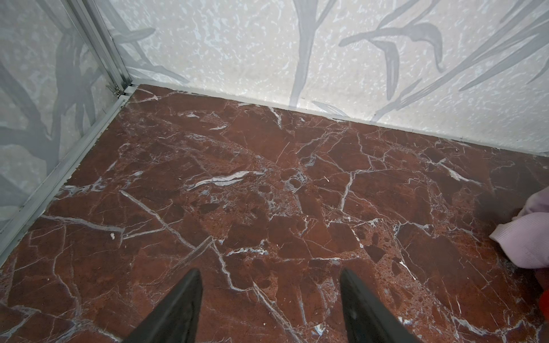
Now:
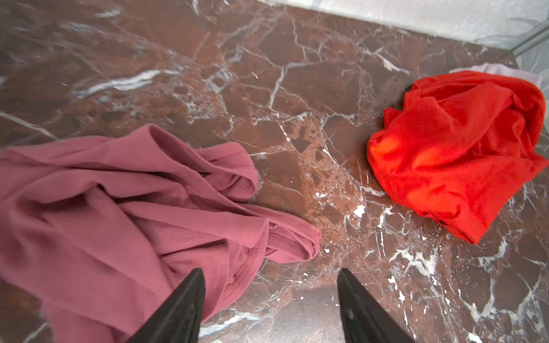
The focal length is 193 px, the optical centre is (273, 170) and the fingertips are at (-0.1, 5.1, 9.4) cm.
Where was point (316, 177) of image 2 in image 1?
[396, 296]
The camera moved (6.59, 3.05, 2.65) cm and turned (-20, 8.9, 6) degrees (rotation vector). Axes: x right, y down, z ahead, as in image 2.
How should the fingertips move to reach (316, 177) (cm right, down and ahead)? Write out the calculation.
In image 1: (396, 296)
Lens distortion: small
With the camera's turn undone = (396, 296) rotated by (20, -8.9, -6) degrees = (352, 201)
Disparity in x = 352 - 316 = 36 px
Pixels from centre = 352 - 273 = 79 px
Depth = (focal length * move right - pixels from centre * move ahead) / disparity = (193 * 6.59 - 79 * 2.65) / 36 = (1271.87 - 209.35) / 36 = 1062.52 / 36 = 29.5 cm
Right of the camera = (x - centre x) * depth / focal length = (316 - 273) * 29.5 / 193 = 6.6 cm
Down from the camera = (y - centre y) * depth / focal length = (177 - 170) * 29.5 / 193 = 1.1 cm
Offset = (right, down, depth) - fingertips = (6.6, 1.1, 29.5) - (-0.1, 5.1, 9.4) = (6.7, -4.0, 20.1) cm
Would the fingertips close on that exact spot? no
